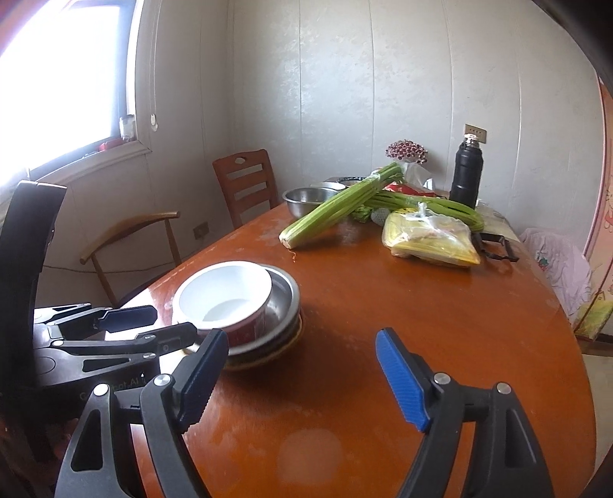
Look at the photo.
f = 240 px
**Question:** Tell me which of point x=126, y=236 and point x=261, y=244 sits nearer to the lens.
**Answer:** point x=261, y=244

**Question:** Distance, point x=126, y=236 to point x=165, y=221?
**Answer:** 199 mm

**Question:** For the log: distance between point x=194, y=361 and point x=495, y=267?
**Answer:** 602 mm

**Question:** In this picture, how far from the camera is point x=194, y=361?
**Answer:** 82 mm

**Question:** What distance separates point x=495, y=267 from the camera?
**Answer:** 425 mm

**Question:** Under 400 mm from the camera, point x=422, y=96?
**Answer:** no

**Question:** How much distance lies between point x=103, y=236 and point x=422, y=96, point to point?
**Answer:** 1559 mm

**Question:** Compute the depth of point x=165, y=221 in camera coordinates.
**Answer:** 896 mm

